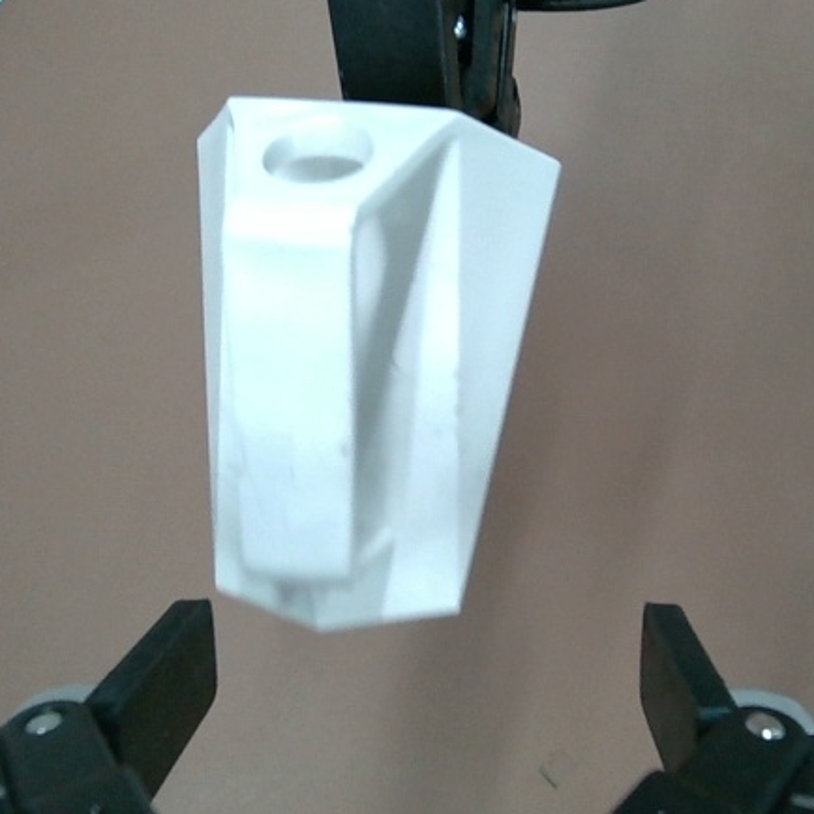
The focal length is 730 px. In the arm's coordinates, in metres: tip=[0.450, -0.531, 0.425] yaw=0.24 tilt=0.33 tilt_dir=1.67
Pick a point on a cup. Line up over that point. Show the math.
Cup: pixel (364, 364)
Going straight down, the gripper lands at: (439, 574)
Offset right in the picture ≈ -0.013 m
Offset up in the picture ≈ 0.063 m
Picture right, in the arm's axes = (cos(yaw), sin(yaw)) = (cos(0.24), sin(0.24)) = (0.971, 0.238)
Picture up, in the arm's axes = (-sin(yaw), cos(yaw)) = (-0.238, 0.971)
Move = offset right × picture right + offset up × picture up = -0.013 × (0.971, 0.238) + 0.063 × (-0.238, 0.971) = (-0.028, 0.058) m
Target = tip + move = (0.450, -0.531) + (-0.028, 0.058) = (0.422, -0.473) m
Distance to move = √((-0.028)² + 0.058²) = 0.064 m
Lined up before the move (within 0.02 m)? 0.064 ≥ 0.02, so no
